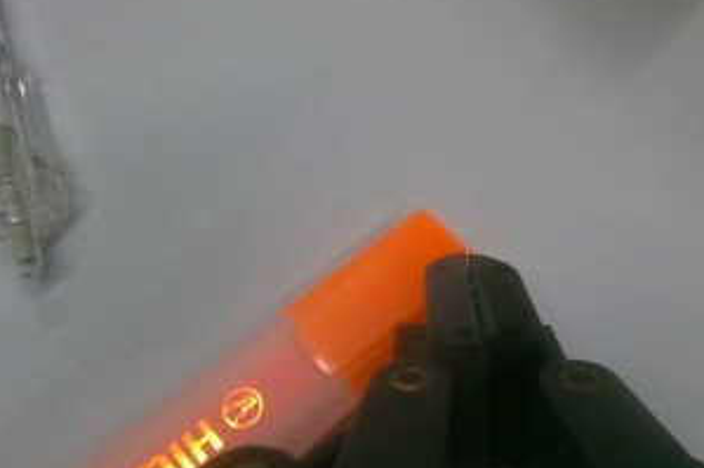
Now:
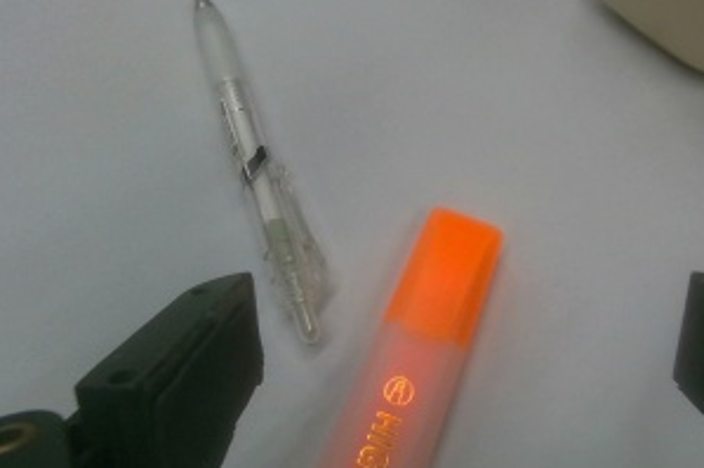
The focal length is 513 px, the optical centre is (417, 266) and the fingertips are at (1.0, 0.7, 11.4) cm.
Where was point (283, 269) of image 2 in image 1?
out of view
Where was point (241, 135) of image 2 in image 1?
out of view
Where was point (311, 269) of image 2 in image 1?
[42, 187]
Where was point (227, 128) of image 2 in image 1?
out of view
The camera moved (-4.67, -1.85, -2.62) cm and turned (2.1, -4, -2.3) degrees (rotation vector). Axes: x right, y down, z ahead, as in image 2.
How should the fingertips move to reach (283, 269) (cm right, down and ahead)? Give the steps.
In image 1: out of view, so can't triangulate
Estimated depth ≈ 14.5 cm
Right of the camera = (x - centre x) * depth / focal length = (283 - 417) * 14.5 / 513 = -3.8 cm
Down from the camera = (y - centre y) * depth / focal length = (269 - 266) * 14.5 / 513 = 0.1 cm
From the fingertips = (right, down, depth) - fingertips = (-3.8, 0.1, 14.5) - (1.0, 0.7, 11.4) = (-4.8, -0.6, 3.1) cm
Between the fingers? no
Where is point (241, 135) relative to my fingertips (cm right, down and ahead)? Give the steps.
In image 1: out of view, so can't triangulate
Estimated depth ≈ 16.5 cm
Right of the camera = (x - centre x) * depth / focal length = (241 - 417) * 16.5 / 513 = -5.7 cm
Down from the camera = (y - centre y) * depth / focal length = (135 - 266) * 16.5 / 513 = -4.2 cm
From the fingertips = (right, down, depth) - fingertips = (-5.7, -4.2, 16.5) - (1.0, 0.7, 11.4) = (-6.7, -4.9, 5.1) cm
Between the fingers? no
